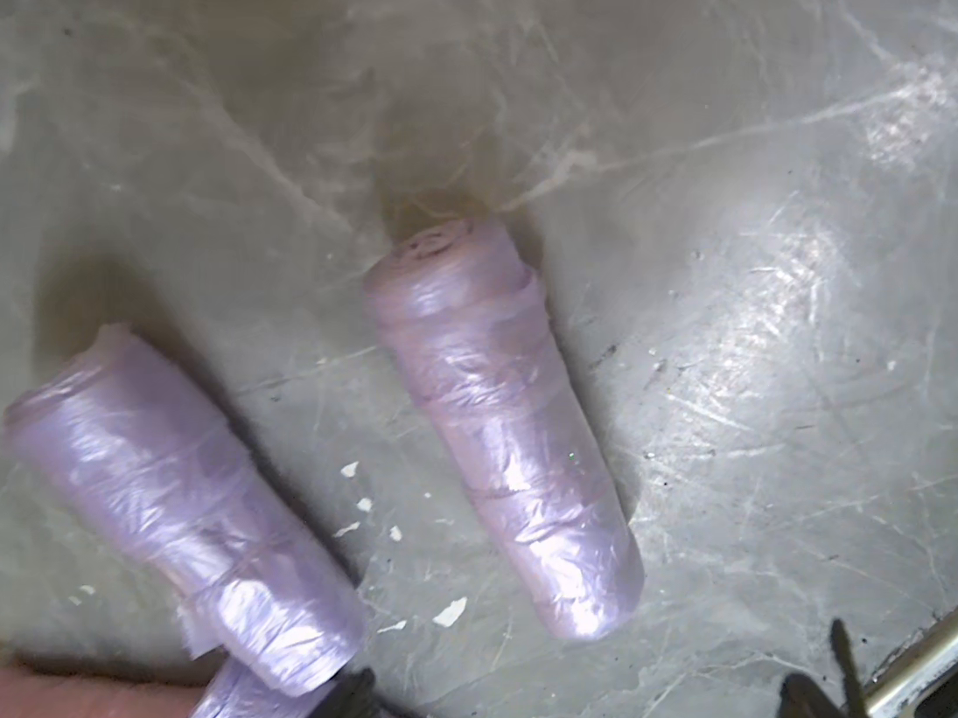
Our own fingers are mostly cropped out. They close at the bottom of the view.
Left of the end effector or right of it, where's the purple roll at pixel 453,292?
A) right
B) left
B
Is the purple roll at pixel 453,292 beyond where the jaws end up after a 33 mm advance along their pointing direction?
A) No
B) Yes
B
